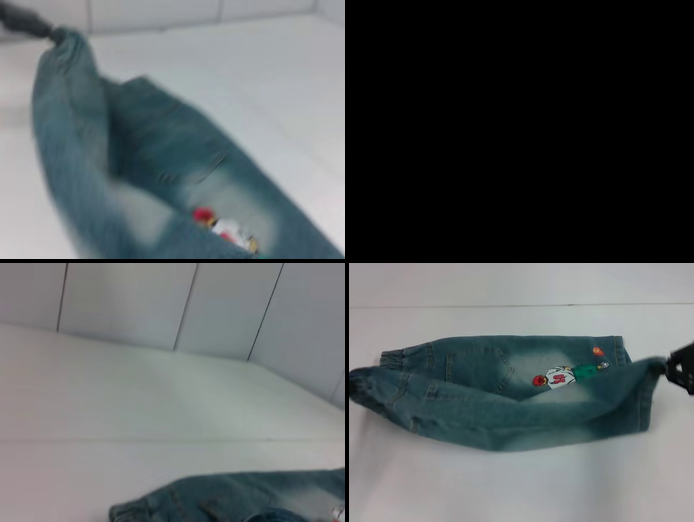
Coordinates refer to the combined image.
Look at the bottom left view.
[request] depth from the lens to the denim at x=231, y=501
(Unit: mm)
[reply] The estimated depth of the denim at x=231, y=501 from the camera is 400 mm.
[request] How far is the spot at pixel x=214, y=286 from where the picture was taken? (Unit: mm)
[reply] The range from the camera to the spot at pixel x=214, y=286 is 1116 mm.
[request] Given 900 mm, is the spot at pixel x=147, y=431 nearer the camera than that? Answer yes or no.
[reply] Yes
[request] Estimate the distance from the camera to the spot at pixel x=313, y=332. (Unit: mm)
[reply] By my estimate, the spot at pixel x=313, y=332 is 1157 mm from the camera.
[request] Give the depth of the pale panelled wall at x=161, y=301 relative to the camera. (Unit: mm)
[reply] From the viewpoint of this photo, the pale panelled wall at x=161, y=301 is 1042 mm away.
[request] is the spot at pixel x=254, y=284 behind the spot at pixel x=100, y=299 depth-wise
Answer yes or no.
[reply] Yes
